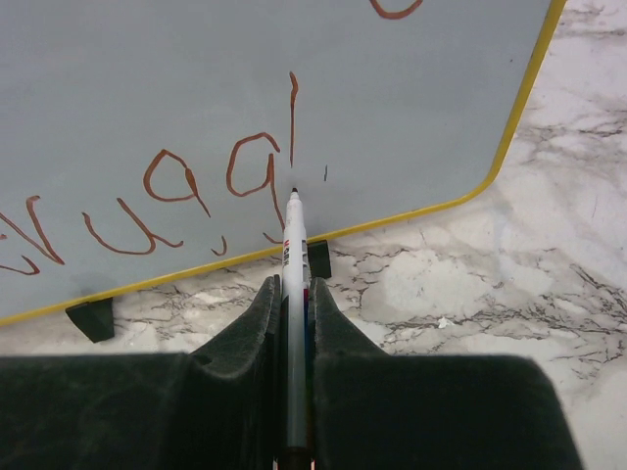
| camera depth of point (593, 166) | 26.9 centimeters |
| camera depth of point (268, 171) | 20.1 centimeters |
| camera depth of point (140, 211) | 19.7 centimeters |
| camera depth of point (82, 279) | 22.3 centimeters |
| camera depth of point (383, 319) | 23.7 centimeters |
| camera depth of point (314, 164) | 20.6 centimeters |
